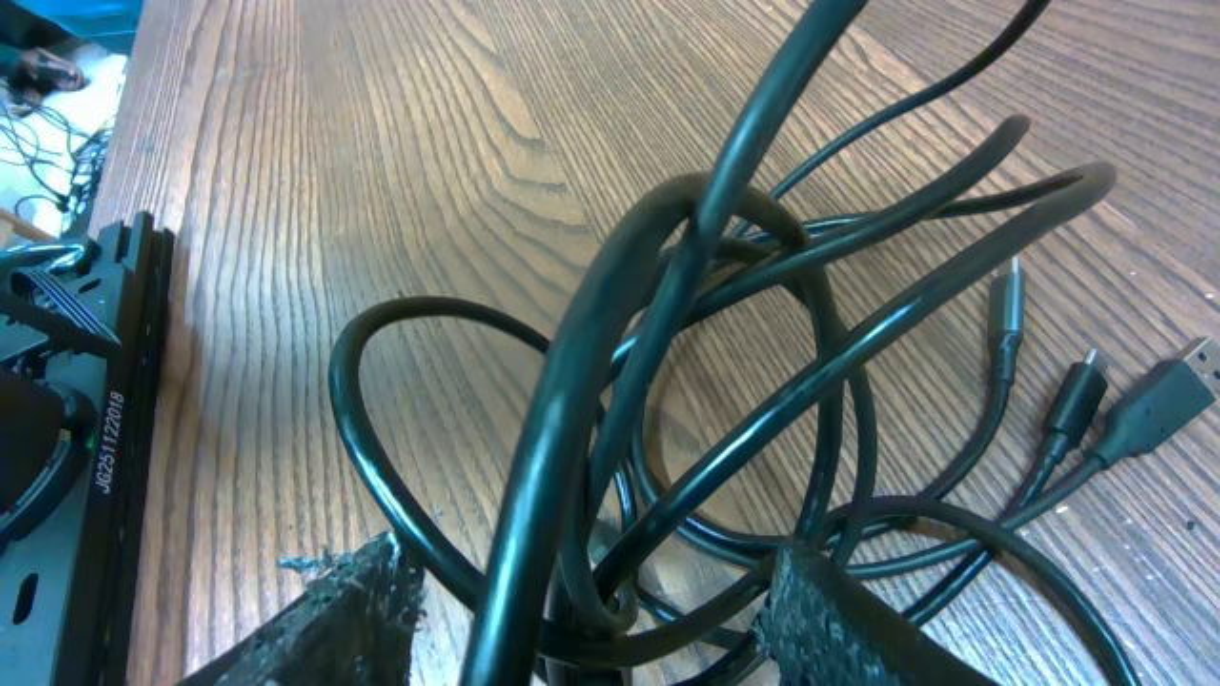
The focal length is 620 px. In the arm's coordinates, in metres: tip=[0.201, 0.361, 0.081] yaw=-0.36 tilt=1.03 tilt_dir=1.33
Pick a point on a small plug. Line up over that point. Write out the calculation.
Small plug: pixel (1171, 397)
Spot straight below the gripper: (604, 566)
Offset right in the picture ≈ 0.140 m
Offset up in the picture ≈ 0.056 m
Picture right, in the arm's axes = (cos(yaw), sin(yaw)) = (cos(-0.36), sin(-0.36)) = (0.936, -0.352)
Picture up, in the arm's axes = (-sin(yaw), cos(yaw)) = (0.352, 0.936)
Move = offset right · picture right + offset up · picture up = 0.140 · (0.936, -0.352) + 0.056 · (0.352, 0.936) = (0.151, 0.003) m
New position = tip + move = (0.201, 0.361) + (0.151, 0.003) = (0.352, 0.364) m
Length of the move = √(0.151² + 0.003²) = 0.151 m
Lined up before moving (within 0.02 m)? 0.151 ≥ 0.02, so no
